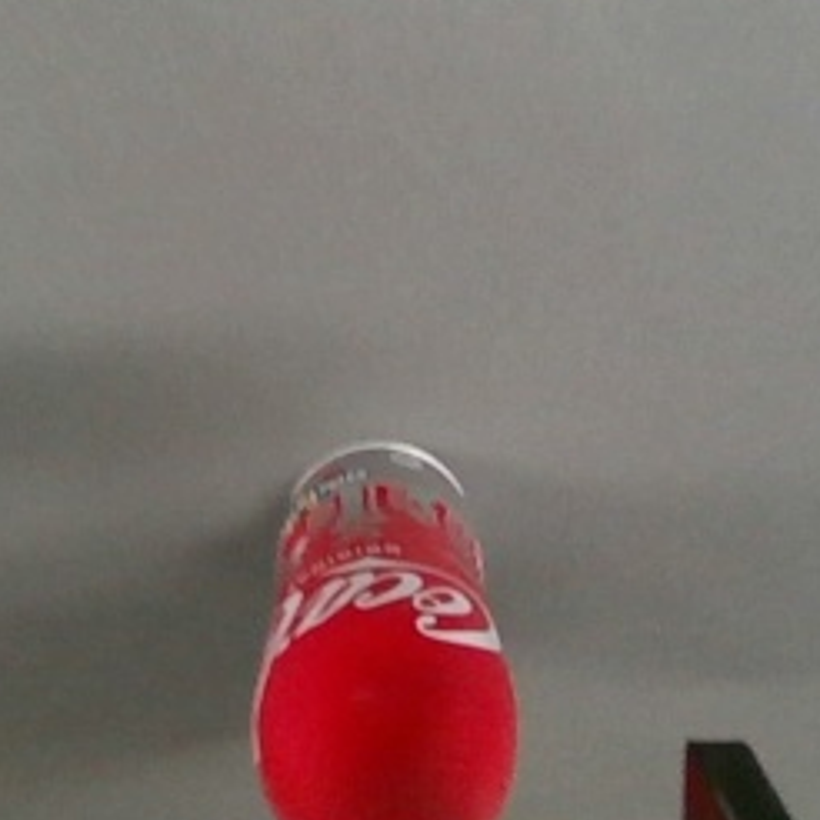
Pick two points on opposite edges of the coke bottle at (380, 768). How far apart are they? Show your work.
Actual size ≈ 4.1 cm
Edge pixels: (261, 768), (511, 768)
Size in pixels = 511 − 261 = 250 px
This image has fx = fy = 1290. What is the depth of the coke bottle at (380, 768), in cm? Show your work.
Depth = focal length × actual size / size in pixels = 1290 × 4.1 / 250 = 21.2 cm
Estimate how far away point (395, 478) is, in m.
0.31
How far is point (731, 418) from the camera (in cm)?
33.9
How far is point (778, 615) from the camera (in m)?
0.35
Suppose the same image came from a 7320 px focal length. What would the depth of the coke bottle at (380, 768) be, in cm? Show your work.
Depth = focal length × actual size / size in pixels = 7320 × 4.1 / 250 = 120.0 cm
